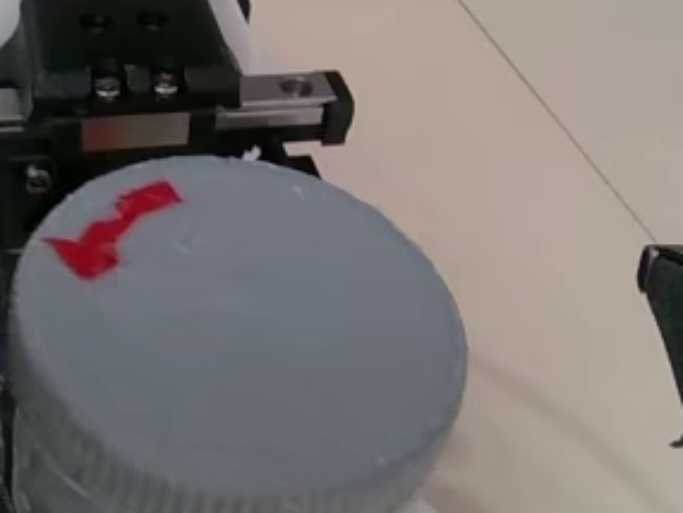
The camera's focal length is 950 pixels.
The straight-line distance between the grey lid seen at (233, 346) and the spot at pixel (207, 418) is 0.9 cm.
The straight-line distance between the spot at pixel (77, 231) and the spot at pixel (343, 320) is 3.0 cm.
The straight-line distance between the spot at pixel (430, 459) and the spot at pixel (403, 384) is 0.7 cm.
The straight-line distance between the spot at pixel (573, 463) and the spot at pixel (420, 276) is 25.6 cm.
The depth of the grey lid seen at (233, 346) is 9.2 cm.
The spot at pixel (420, 276) appears at a camera distance of 10.6 cm.
The distance from the camera to the spot at pixel (573, 463) comes out to 34.2 cm.
